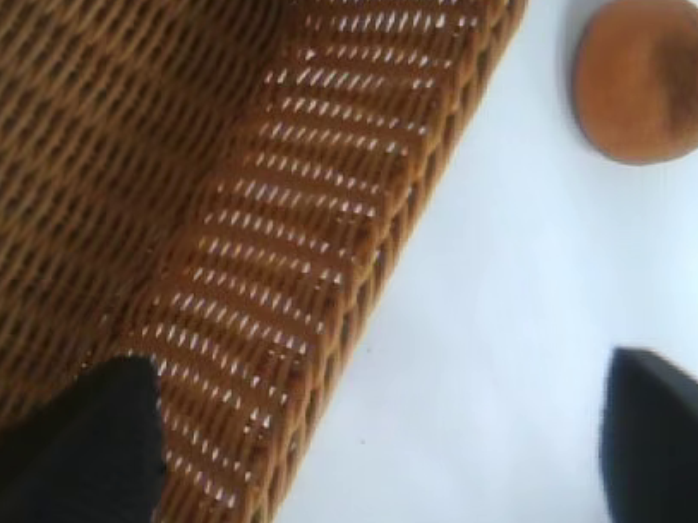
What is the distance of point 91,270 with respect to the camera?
30.1cm

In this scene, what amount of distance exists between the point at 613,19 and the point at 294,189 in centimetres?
22.3

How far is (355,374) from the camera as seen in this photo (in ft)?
1.302

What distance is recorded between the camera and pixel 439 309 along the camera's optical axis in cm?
42.1

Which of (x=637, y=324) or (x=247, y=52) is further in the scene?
(x=637, y=324)

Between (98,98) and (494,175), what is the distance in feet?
0.666

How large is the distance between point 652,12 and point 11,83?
0.987ft

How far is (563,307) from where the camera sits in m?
0.476

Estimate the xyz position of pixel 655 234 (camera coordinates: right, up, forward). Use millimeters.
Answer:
(181, 16, 516)

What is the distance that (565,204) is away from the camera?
0.461 metres

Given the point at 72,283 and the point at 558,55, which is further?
the point at 558,55

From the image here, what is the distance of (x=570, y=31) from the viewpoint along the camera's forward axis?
1.441ft

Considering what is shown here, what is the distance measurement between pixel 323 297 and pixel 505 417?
0.739ft

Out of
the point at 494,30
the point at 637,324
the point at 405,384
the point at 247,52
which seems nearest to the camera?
the point at 494,30

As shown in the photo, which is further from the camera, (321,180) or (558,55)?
(558,55)

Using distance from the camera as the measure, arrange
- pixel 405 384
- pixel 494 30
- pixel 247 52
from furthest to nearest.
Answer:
pixel 405 384 → pixel 247 52 → pixel 494 30

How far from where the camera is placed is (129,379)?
0.112 metres

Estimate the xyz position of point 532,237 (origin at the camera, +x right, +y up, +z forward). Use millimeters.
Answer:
(94, 12, 451)

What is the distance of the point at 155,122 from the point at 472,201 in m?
0.171

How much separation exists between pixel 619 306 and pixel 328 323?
0.293 metres

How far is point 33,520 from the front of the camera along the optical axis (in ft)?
0.285

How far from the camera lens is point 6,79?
0.272 metres

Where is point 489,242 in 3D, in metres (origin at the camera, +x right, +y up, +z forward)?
(0.069, 0.009, 0.432)
